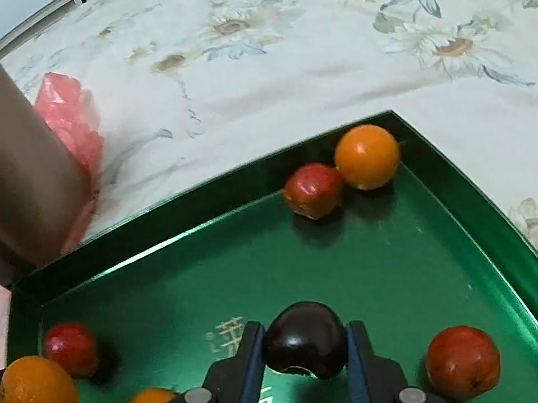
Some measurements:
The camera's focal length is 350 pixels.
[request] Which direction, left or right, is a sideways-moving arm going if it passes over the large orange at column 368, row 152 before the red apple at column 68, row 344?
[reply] Left
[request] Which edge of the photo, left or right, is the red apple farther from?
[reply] Right
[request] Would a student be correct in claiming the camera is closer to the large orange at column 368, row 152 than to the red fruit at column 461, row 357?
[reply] No
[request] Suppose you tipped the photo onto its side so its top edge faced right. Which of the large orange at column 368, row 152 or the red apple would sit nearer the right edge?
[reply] The large orange
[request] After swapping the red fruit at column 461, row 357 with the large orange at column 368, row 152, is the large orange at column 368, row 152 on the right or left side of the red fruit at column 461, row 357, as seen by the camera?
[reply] Right
